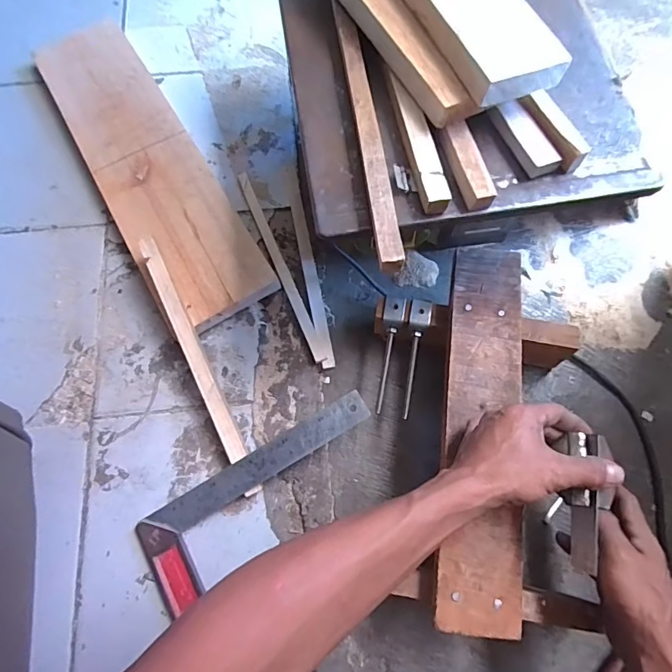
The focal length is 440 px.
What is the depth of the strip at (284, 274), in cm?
65.2
